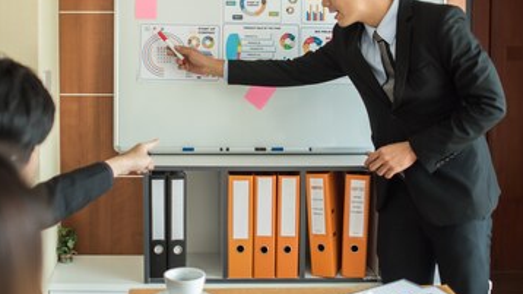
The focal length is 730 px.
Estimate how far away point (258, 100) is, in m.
2.885
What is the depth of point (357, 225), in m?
2.660
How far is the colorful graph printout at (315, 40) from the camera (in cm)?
290.4
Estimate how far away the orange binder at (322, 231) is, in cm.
267.0
